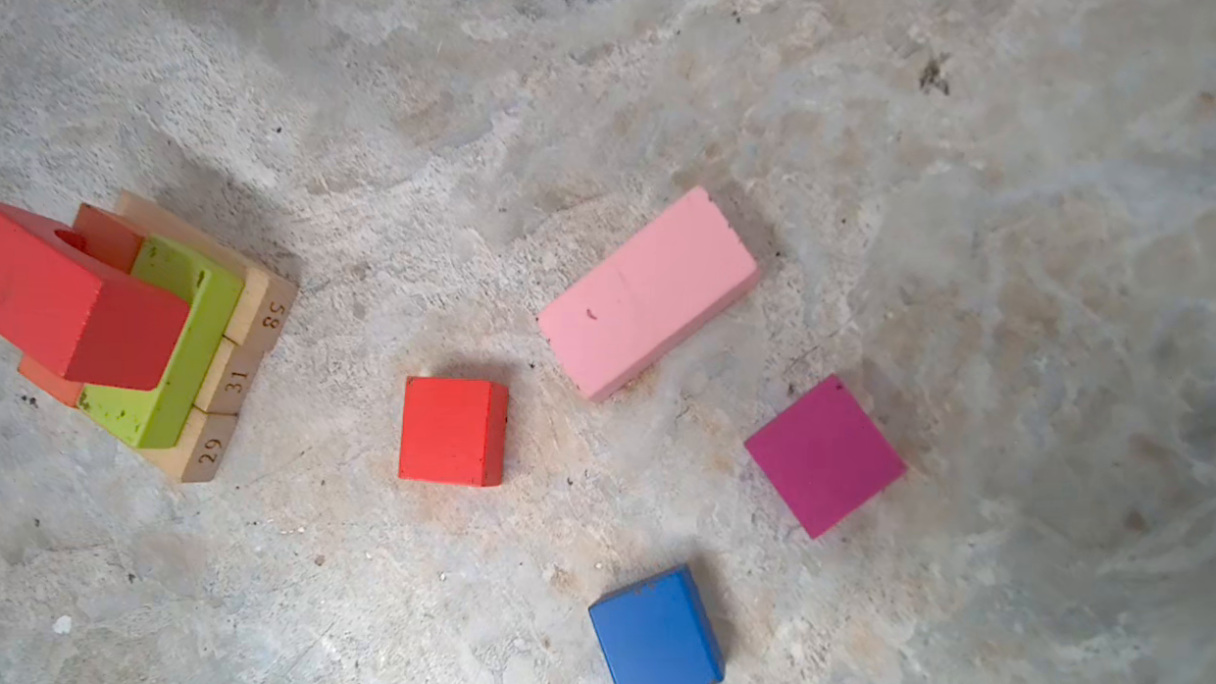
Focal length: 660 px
How wide is the red cube near x=453, y=432, so I know how far to open the claw?
A. 1.2 in B. 4.1 in C. 2.3 in
=> A. 1.2 in
Would a 2 in slot accommodate the magenta cube near x=825, y=452 widthwise?
A. No B. Yes
=> B. Yes
Of the two, the magenta cube near x=825, y=452 and the red cube near x=453, y=432, which is closest to the camera?
A. the red cube B. the magenta cube
=> B. the magenta cube
In this picture, how far from the camera is the blue cube near x=657, y=641?
A. 7.1 in B. 3.3 in C. 0.7 in D. 1.5 in
=> A. 7.1 in
Give the depth of the red arch near x=39, y=289 relative to the camera.
A. 3.7 in B. 28.1 in C. 7.3 in D. 14.3 in
=> C. 7.3 in
